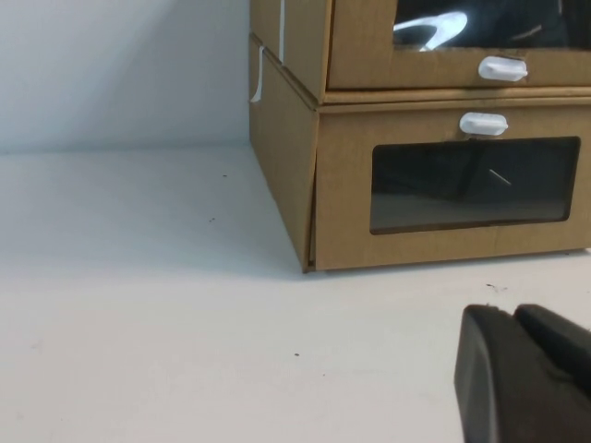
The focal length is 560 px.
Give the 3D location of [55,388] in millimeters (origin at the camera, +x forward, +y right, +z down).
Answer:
(343, -142, 97)

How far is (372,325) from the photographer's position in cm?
40.7

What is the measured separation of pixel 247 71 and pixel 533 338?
0.64 meters

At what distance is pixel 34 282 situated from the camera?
44.2 cm

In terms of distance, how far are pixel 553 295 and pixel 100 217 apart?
0.41 m

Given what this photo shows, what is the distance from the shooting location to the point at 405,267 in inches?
18.85

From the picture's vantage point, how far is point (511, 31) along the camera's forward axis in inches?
16.19

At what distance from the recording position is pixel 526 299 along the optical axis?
44.2 cm

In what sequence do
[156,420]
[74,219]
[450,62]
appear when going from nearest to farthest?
[156,420] < [450,62] < [74,219]

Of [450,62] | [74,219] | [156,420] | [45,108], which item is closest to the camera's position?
[156,420]

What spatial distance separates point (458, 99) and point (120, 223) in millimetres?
323

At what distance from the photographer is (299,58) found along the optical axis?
1.445 ft

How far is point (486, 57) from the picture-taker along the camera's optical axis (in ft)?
1.34

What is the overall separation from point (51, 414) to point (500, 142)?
1.208ft

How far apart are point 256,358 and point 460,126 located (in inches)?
8.94

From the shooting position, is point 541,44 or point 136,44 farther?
point 136,44

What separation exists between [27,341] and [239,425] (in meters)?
0.16

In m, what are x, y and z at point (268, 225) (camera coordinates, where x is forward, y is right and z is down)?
(0.539, -0.021, -0.003)

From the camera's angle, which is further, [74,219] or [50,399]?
[74,219]

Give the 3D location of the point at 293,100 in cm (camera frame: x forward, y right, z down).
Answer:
(45.9, 0.3, -10.6)

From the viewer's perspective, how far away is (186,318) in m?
0.41

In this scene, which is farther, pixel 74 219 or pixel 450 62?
pixel 74 219

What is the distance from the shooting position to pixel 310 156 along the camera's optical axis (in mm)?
411
